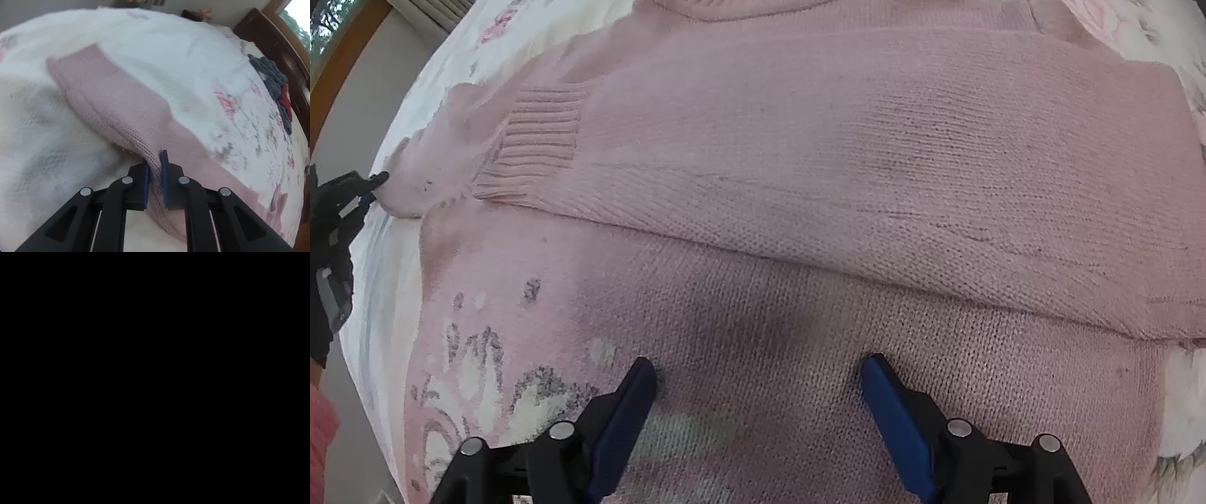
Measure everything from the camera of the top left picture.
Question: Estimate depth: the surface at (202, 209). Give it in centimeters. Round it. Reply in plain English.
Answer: Relative to the camera, the surface at (202, 209) sits at a depth of 5 cm.

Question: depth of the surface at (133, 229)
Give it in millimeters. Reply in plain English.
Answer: Relative to the camera, the surface at (133, 229) sits at a depth of 106 mm.

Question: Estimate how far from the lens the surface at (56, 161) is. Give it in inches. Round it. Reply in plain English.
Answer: The z-distance from the camera to the surface at (56, 161) is 4 in.

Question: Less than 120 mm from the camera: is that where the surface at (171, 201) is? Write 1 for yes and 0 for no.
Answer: 1

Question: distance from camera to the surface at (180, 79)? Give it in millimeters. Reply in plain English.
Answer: In this image, the depth of the surface at (180, 79) is roughly 228 mm.

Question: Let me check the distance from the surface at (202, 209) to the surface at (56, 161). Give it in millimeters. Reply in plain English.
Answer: As the crow flies, the surface at (202, 209) to the surface at (56, 161) is 124 mm.

